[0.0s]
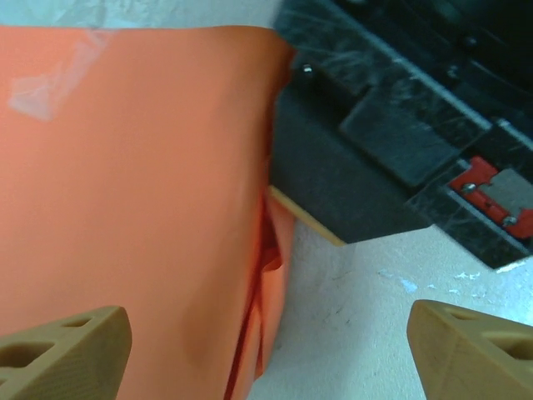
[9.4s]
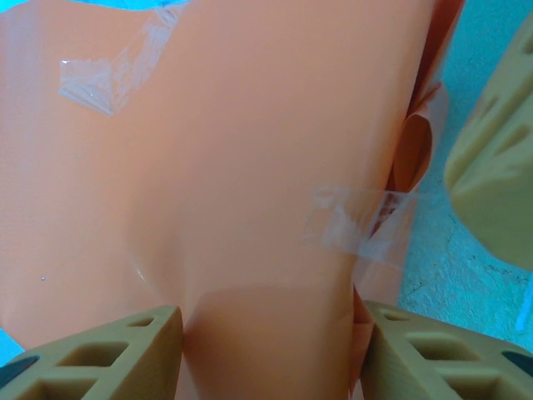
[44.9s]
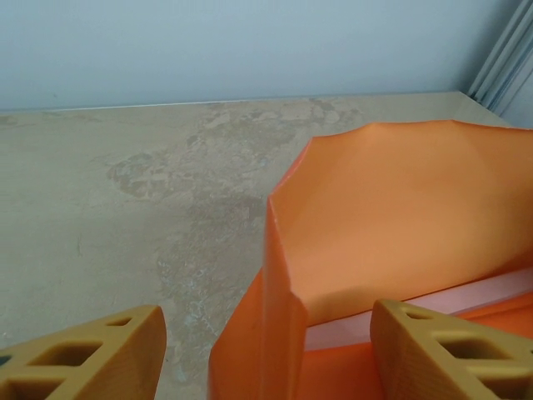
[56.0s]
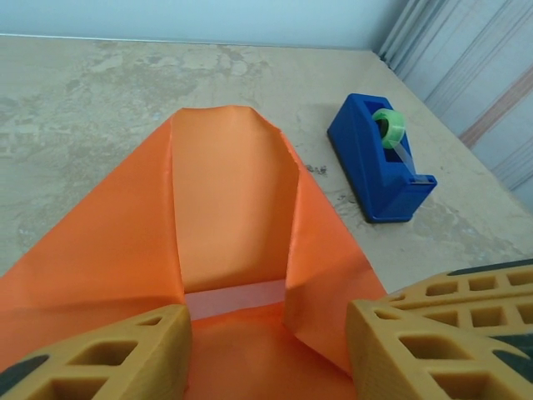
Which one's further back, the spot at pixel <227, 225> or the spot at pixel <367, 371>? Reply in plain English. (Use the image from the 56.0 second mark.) The spot at pixel <227, 225> is farther.
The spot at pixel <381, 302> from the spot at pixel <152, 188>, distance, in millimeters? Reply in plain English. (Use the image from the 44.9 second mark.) Estimated: 303mm.
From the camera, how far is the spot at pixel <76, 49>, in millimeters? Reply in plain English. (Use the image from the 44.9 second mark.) The camera is 453mm from the spot at pixel <76, 49>.
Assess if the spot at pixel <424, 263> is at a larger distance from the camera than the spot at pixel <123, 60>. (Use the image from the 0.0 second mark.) yes
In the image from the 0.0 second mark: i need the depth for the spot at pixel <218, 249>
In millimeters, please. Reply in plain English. I'd estimate 111mm.
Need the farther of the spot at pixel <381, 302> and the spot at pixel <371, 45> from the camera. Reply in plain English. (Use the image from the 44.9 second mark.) The spot at pixel <371, 45> is the farther one.
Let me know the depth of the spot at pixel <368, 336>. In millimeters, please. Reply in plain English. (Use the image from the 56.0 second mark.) 76mm, roughly.
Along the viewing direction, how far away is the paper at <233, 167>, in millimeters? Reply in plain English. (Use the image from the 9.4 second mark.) 90mm from the camera.
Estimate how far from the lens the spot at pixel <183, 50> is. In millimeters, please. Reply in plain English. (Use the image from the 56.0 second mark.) Somewhere near 468mm.
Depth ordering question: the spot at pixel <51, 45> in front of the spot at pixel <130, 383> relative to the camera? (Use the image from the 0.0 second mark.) no
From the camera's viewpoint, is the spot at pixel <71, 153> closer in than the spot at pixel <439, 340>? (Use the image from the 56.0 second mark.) no
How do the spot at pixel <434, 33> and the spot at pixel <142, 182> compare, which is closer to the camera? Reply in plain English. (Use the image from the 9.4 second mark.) That would be the spot at pixel <434, 33>.
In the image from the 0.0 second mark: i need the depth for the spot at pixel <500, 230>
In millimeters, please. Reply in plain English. It's about 62mm away.
